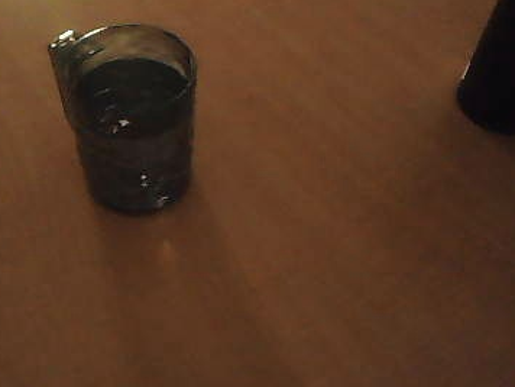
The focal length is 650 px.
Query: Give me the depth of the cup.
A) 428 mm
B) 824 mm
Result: A) 428 mm
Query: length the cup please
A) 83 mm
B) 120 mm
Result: B) 120 mm
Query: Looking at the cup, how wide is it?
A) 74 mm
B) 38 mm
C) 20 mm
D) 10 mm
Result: A) 74 mm
